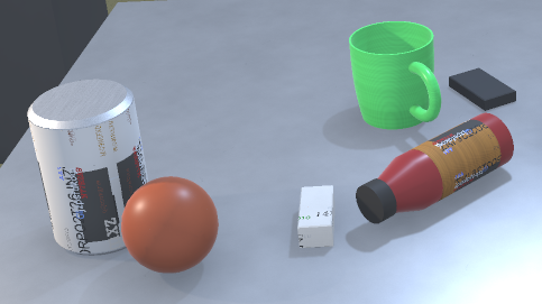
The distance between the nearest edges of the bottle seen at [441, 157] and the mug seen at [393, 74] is 0.031 m.
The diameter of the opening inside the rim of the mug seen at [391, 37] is 0.069 m.
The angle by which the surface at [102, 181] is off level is 90°.
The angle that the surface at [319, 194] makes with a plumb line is 90°.
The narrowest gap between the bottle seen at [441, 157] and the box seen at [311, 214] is 0.018 m.
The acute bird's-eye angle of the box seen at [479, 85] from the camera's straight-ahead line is 20°.
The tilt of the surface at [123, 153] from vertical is 0°.
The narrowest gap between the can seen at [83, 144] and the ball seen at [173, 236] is 0.009 m.
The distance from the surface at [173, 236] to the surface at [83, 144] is 0.091 m.
